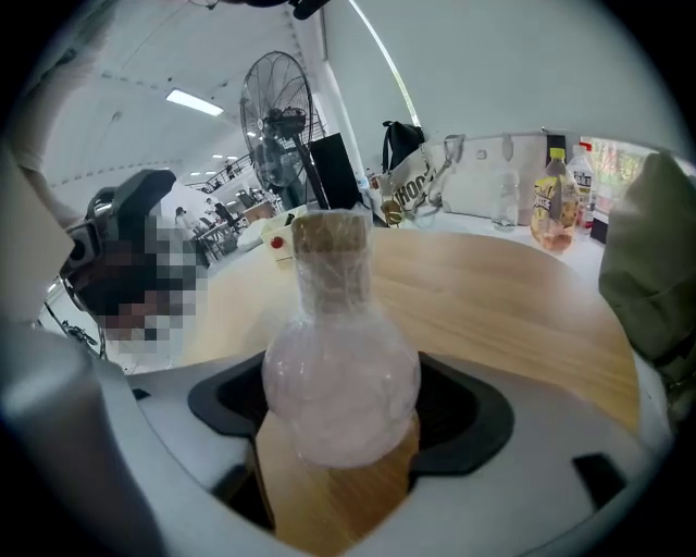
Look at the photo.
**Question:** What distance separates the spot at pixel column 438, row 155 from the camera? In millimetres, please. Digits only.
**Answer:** 449

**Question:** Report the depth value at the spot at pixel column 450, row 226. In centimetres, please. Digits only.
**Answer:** 48

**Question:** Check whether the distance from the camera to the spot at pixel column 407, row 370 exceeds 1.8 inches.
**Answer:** Yes.

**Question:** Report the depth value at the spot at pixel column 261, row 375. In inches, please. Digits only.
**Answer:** 3

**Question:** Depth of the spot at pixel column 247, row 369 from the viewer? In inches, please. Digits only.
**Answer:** 3

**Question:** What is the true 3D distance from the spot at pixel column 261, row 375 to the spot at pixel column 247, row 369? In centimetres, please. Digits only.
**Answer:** 1

